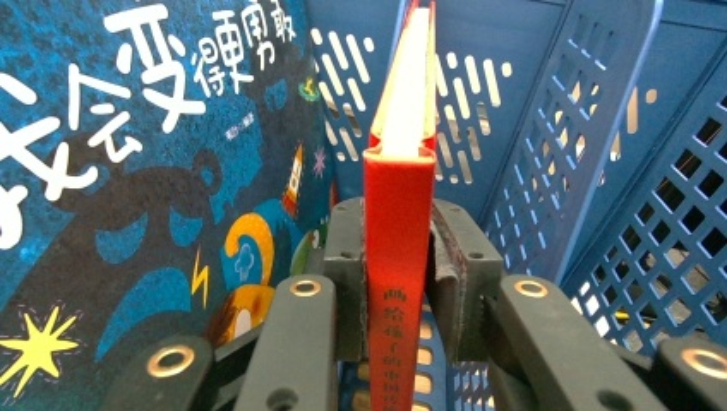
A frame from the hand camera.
the blue-covered book at <129, 172> camera range	10.1 centimetres
camera-to-surface at <350, 196> distance	28.6 centimetres
the surface at <98, 52> depth (from camera)	9.1 centimetres
direct distance the surface at <98, 52>–the blue-covered book at <129, 172>	3.1 centimetres
viewer distance to the surface at <132, 319>	10.4 centimetres
relative depth the surface at <583, 305> wrt the surface at <287, 334>	21.1 centimetres
